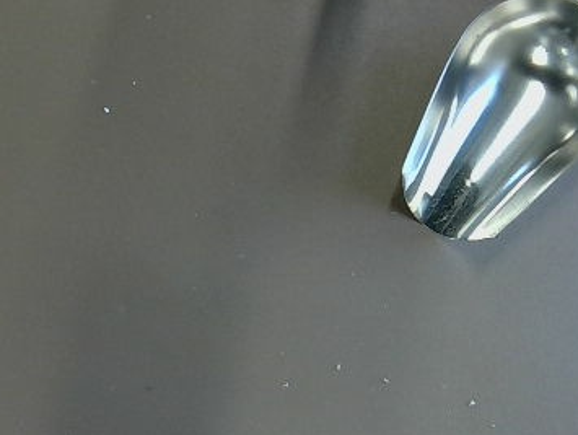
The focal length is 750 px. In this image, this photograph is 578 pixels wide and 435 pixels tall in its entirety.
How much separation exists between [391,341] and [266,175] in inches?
4.90

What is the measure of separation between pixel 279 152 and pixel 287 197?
28 millimetres

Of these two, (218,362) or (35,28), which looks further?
(35,28)

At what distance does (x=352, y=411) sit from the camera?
431 mm

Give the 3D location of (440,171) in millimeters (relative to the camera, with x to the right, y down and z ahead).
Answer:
(88, -26, 439)

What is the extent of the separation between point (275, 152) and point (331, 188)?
4.0cm

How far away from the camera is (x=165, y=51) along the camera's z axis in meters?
0.470

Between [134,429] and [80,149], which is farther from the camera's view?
[80,149]

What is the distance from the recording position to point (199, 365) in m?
0.435

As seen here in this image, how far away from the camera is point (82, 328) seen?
43.8cm

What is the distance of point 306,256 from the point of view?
1.468 feet

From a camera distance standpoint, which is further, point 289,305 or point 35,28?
point 35,28

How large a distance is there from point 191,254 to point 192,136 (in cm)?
7.2

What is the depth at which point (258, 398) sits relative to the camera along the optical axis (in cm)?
43.2

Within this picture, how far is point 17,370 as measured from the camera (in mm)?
433

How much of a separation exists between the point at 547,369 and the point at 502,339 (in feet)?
0.105

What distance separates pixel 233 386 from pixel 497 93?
23.0cm

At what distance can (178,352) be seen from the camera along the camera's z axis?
43.6cm

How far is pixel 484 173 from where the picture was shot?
43.7 cm

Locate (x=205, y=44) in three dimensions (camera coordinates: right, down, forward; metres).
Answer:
(-0.050, -0.105, 0.471)

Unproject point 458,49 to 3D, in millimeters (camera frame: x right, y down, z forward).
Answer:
(97, -96, 435)
